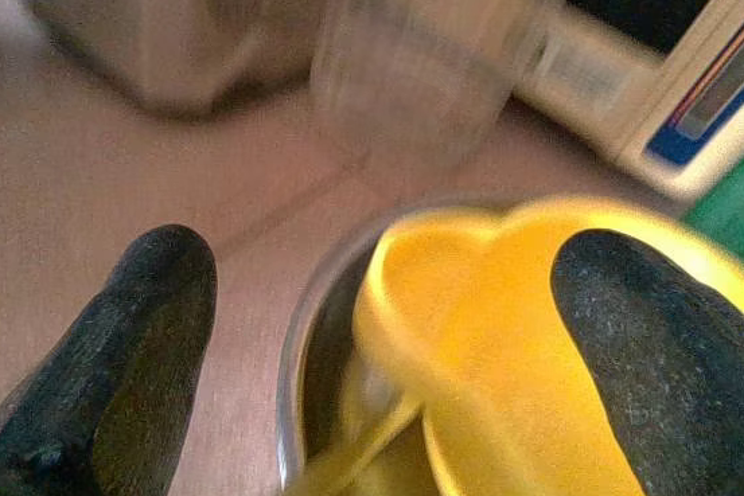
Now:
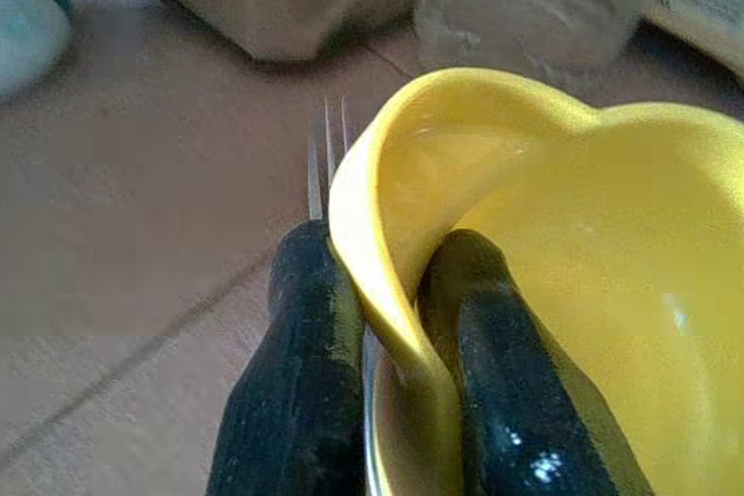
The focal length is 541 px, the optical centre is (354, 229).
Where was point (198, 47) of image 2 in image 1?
[91, 89]
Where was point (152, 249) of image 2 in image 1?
[20, 291]
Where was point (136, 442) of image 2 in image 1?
out of view
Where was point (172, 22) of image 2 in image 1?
[66, 62]
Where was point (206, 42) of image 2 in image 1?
[100, 85]
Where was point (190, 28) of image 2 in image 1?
[84, 70]
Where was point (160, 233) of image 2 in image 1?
[31, 274]
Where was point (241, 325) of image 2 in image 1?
hidden
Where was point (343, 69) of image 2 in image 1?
[239, 120]
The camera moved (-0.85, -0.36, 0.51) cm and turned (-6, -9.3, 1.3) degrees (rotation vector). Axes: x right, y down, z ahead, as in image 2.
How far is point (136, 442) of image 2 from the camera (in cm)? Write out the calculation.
Match in image 1: out of view, so can't triangulate
Estimated depth ~ 13.8 cm
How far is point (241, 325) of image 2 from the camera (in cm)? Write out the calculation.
Match in image 1: hidden, so can't triangulate
Estimated depth ~ 15.9 cm
